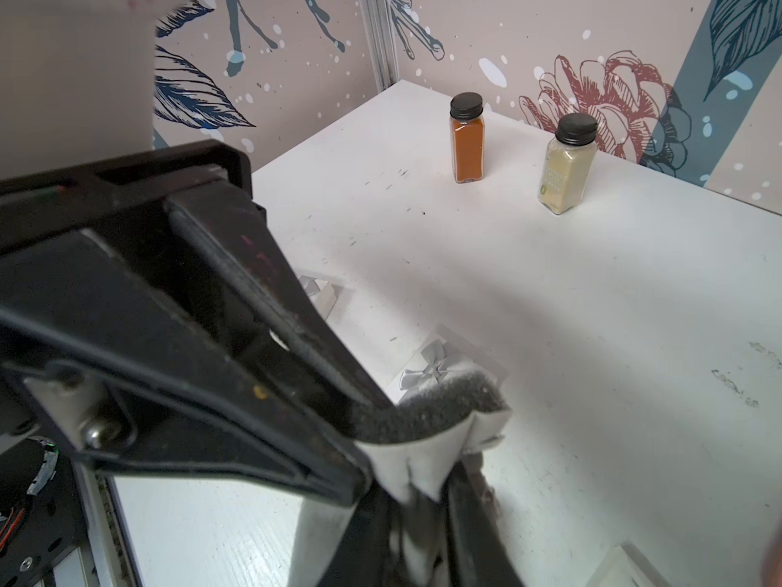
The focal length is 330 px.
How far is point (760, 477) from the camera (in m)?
0.26
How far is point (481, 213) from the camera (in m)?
0.46
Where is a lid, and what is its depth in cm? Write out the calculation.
Position in the image: (577, 125)
Edge pixels: (558, 126), (596, 132)
Span in the image = sqrt((596 - 558)**2 + (132 - 126)**2) = 38 px
Real span ~ 4.0 cm
Depth = focal length * real span / span in the image = 330 * 4.0 / 38 = 34.7 cm
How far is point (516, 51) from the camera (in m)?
0.54
